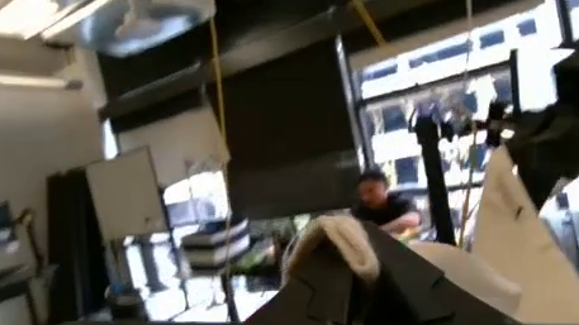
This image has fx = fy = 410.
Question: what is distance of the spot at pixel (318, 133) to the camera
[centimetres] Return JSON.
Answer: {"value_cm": 334.6}

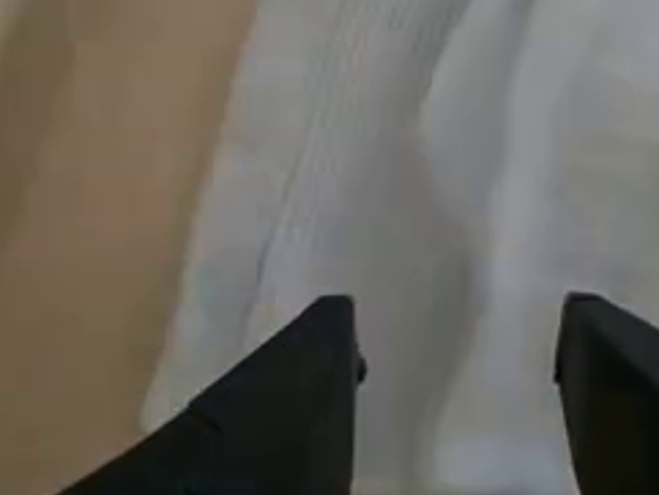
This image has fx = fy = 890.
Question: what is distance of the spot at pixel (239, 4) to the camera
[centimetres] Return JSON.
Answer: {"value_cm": 15.3}

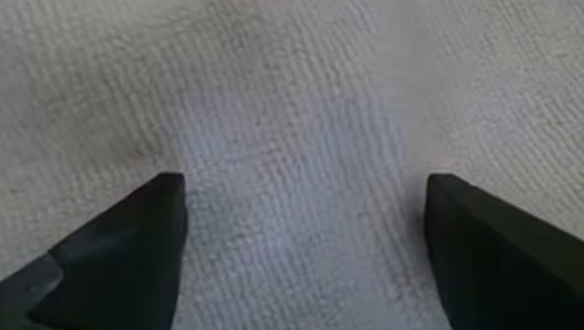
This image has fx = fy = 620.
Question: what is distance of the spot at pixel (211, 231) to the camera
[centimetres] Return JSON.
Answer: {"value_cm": 10.9}

